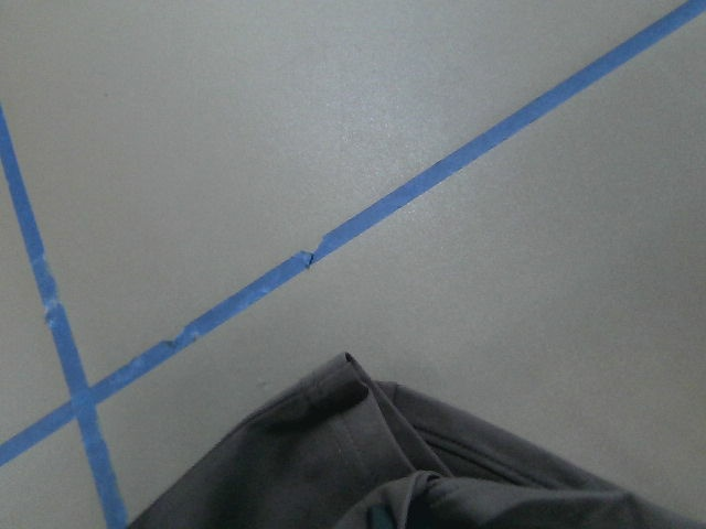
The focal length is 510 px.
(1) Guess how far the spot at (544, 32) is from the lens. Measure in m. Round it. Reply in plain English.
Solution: Approximately 0.27 metres.
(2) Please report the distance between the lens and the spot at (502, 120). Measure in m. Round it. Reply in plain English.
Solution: Maybe 0.26 metres.
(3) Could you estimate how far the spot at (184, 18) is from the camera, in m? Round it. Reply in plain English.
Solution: Estimated at 0.35 metres.
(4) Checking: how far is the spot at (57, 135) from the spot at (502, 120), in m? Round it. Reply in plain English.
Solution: Just about 0.28 metres.
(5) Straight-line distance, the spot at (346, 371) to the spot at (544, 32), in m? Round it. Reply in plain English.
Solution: Approximately 0.21 metres.
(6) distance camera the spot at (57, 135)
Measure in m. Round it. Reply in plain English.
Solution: I'd estimate 0.33 metres.
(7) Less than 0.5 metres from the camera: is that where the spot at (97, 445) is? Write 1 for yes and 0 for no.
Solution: 1
